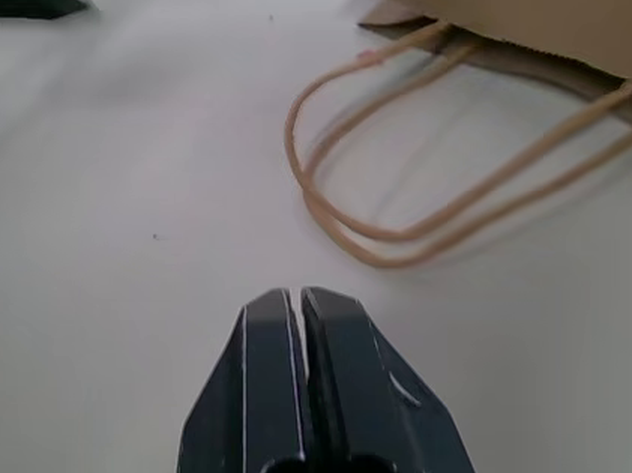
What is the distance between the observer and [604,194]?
0.178 meters

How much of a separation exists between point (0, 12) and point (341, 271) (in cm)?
21.5

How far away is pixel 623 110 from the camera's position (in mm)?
197

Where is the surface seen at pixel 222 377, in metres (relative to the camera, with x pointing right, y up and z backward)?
(-0.012, -0.018, -0.074)

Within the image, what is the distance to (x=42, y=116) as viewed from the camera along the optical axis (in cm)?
27.3

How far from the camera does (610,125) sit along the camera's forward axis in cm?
19.4

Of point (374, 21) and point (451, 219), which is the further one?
point (374, 21)

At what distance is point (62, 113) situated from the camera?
27.1cm

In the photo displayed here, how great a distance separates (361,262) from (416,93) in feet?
0.254

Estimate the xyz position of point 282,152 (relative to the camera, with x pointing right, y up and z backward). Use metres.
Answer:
(-0.012, 0.031, -0.219)

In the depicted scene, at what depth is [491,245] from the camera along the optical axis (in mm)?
174

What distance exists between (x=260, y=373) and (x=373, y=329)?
17 mm

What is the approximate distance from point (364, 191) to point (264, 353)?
0.427 ft

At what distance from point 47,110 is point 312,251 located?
0.168 m

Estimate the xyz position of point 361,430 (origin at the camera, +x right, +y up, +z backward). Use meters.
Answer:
(0.005, -0.021, -0.064)

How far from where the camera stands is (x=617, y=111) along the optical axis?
19.7 cm

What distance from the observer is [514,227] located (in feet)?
0.579

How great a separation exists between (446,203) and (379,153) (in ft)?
0.109

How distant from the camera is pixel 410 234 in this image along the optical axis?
0.600 ft
